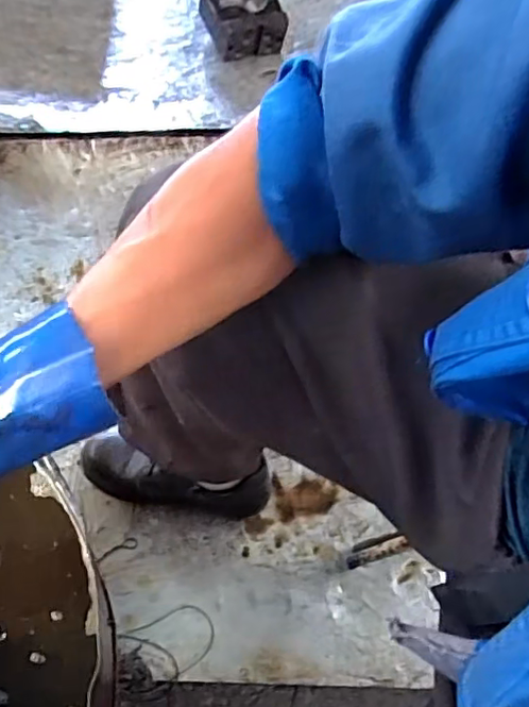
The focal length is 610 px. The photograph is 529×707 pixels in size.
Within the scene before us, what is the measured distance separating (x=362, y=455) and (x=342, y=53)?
0.28m

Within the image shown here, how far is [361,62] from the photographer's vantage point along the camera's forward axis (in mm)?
341

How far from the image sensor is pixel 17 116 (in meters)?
1.28

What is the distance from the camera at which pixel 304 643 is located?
0.78 m

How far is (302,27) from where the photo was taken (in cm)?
170.1

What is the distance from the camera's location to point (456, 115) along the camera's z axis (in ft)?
1.06

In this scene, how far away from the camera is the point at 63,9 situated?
1.63m

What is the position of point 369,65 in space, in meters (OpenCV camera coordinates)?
(0.044, -0.134, 0.340)

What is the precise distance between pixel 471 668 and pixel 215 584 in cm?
53.5

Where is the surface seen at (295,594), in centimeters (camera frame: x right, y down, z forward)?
(3.7, 33.4, 81.3)

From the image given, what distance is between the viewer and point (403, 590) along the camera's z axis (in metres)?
0.85

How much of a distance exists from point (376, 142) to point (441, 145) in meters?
0.03

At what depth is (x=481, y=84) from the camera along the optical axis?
31.3 centimetres

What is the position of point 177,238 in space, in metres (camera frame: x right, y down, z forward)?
(-0.056, -0.063, 0.372)

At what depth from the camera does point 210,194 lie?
38.4 cm
